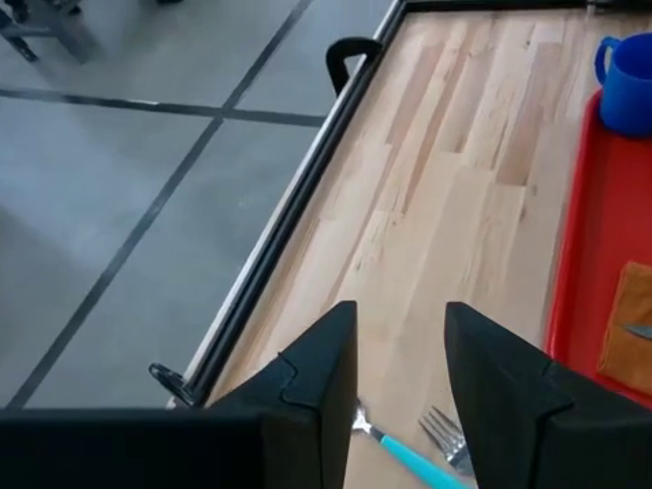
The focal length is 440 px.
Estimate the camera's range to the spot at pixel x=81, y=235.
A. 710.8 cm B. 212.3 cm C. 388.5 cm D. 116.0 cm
B
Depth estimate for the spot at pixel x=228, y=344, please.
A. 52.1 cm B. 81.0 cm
A
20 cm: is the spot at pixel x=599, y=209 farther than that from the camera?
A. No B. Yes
B
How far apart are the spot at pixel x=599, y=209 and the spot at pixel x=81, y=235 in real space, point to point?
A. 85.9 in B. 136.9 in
A
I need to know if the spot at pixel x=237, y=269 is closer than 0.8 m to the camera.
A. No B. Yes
A
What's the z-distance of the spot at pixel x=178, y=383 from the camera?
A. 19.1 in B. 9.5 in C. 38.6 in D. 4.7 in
A
